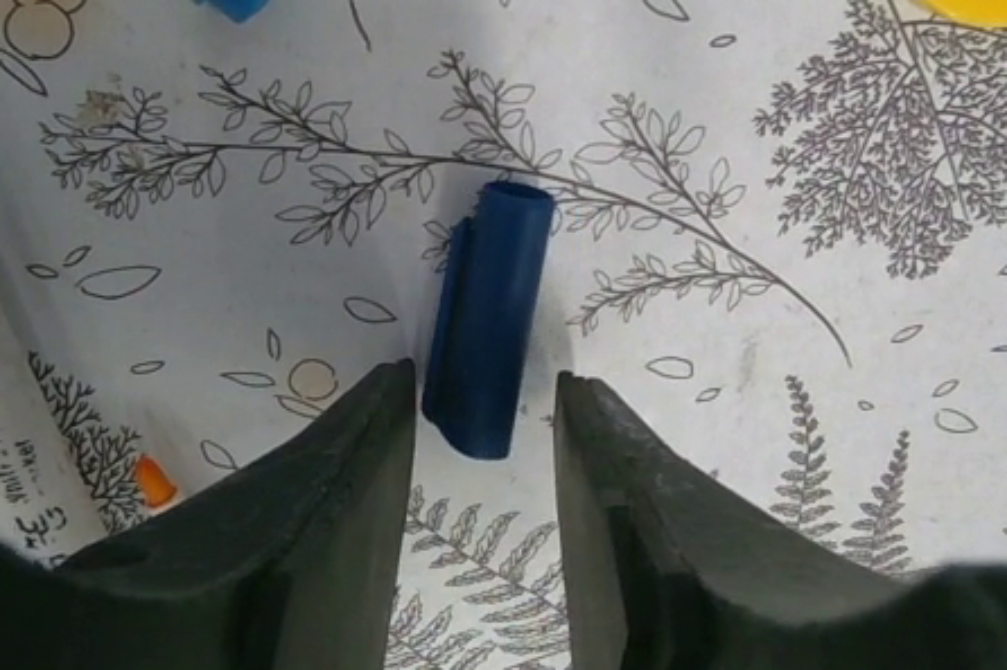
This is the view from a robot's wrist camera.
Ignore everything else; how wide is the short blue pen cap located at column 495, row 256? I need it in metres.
0.014 m
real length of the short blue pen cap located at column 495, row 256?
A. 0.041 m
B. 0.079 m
A.
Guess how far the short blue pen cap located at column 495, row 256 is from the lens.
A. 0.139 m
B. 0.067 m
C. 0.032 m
A.
